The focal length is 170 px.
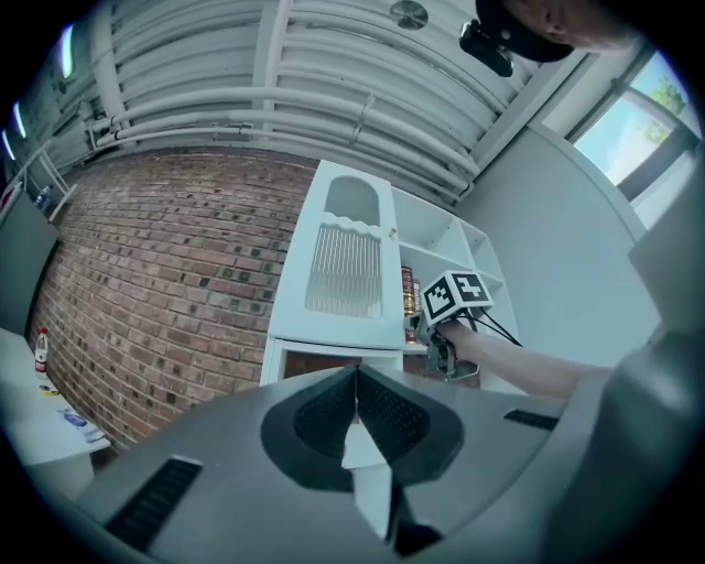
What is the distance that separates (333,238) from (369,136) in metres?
1.002

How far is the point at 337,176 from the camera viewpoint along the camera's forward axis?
0.547 m

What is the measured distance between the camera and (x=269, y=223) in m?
0.749

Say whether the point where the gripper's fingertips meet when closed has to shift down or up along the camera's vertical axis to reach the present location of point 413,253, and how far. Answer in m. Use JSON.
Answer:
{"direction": "up", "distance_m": 0.149}

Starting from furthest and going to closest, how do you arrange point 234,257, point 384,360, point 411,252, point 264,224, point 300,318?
1. point 264,224
2. point 234,257
3. point 411,252
4. point 384,360
5. point 300,318

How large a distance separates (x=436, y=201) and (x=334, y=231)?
55.38 inches

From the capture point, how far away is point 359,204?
530 millimetres

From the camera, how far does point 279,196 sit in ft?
2.755

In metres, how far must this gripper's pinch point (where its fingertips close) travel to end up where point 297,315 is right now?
0.240

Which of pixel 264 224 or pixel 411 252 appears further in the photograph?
pixel 264 224

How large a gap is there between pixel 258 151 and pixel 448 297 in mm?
1548

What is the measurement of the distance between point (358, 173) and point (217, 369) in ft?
2.965

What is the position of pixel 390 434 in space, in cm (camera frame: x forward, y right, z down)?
(6.9, 2.0, 8.2)

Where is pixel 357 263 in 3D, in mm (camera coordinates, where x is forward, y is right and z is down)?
(424, 10, -45)

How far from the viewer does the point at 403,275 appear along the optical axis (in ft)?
1.822

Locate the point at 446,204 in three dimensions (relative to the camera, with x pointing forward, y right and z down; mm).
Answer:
(1430, 918, -763)

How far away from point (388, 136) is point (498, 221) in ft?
3.517

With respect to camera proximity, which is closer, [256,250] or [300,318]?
[300,318]

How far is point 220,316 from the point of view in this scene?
0.518 meters

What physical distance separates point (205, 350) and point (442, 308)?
73.0 cm

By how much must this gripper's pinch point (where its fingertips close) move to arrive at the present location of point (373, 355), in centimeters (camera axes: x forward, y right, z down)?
(24.2, 3.7, 11.2)

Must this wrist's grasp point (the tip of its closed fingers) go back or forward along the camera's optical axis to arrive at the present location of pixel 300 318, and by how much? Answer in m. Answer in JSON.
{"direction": "forward", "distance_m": 0.207}

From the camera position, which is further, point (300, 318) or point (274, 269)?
point (274, 269)

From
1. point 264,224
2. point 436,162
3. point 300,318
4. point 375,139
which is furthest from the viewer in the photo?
point 436,162

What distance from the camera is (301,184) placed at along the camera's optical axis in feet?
3.067

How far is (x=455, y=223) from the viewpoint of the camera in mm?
736

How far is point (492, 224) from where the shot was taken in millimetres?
1023
